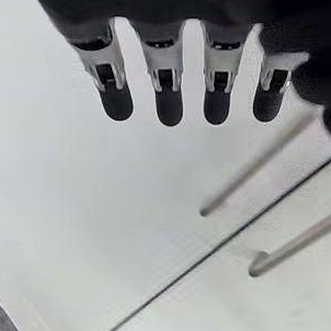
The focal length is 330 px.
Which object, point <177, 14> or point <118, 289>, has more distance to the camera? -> Point <118, 289>
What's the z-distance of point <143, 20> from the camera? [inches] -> 3.3 inches
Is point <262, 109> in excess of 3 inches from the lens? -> Yes
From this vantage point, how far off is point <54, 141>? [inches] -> 15.2 inches
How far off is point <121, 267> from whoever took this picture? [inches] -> 15.1 inches
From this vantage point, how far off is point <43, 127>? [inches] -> 15.3 inches
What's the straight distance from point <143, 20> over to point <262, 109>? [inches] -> 4.7 inches
